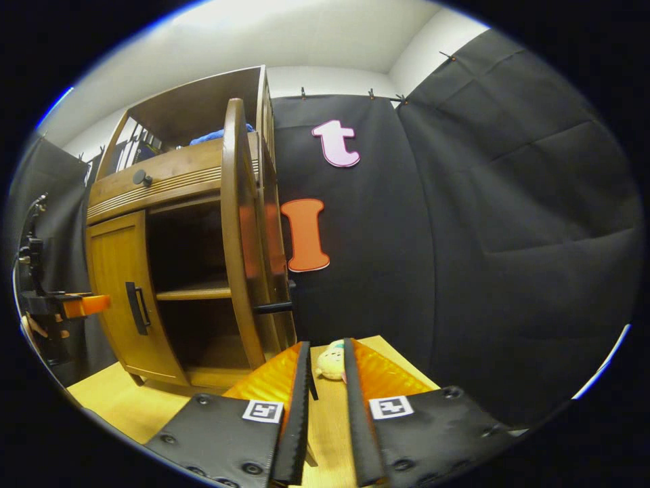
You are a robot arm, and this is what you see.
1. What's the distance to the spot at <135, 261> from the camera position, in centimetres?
36.6 cm
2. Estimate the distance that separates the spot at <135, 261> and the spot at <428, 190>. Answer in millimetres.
1112 mm
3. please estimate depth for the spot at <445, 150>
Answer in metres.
0.773 m
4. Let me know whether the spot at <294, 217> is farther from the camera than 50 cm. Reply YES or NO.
YES
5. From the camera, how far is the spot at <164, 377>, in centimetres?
36.0 cm
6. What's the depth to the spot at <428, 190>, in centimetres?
89.3 cm
